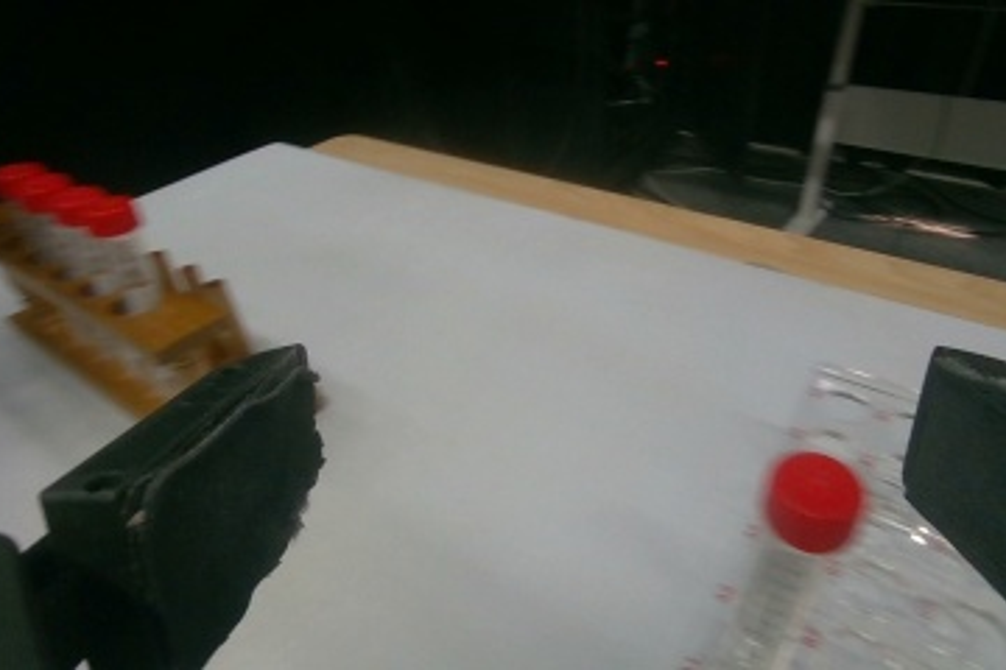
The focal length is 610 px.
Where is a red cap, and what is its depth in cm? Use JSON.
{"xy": [817, 492], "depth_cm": 13.0}
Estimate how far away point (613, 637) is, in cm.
23.3
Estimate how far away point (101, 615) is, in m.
0.06
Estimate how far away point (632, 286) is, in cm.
42.4
